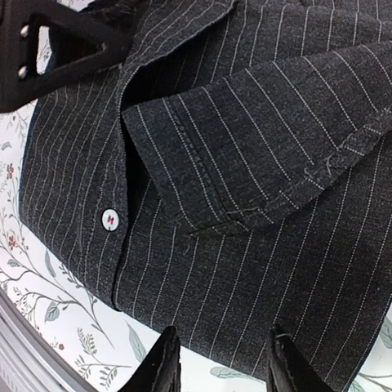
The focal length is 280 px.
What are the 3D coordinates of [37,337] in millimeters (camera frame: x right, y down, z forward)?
(-161, 139, 225)

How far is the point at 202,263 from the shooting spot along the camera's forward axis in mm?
134

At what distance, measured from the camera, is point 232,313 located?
0.419ft

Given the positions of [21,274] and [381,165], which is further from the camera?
[21,274]

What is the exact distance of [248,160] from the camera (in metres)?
0.12

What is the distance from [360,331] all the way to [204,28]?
16.9 centimetres

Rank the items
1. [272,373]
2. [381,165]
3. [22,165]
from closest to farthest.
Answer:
1. [272,373]
2. [381,165]
3. [22,165]

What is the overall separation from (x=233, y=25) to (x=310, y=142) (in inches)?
3.06

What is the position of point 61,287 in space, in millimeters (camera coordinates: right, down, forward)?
(-114, 76, 208)

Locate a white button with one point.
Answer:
(107, 218)

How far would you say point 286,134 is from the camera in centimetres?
10.9

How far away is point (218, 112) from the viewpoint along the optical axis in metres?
0.12

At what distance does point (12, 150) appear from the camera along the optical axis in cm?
26.4

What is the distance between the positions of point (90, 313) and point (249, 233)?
0.14 m

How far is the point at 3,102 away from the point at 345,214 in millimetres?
170

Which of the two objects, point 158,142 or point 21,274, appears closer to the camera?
point 158,142

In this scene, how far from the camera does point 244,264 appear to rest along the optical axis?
0.13 m

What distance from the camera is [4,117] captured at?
287 mm
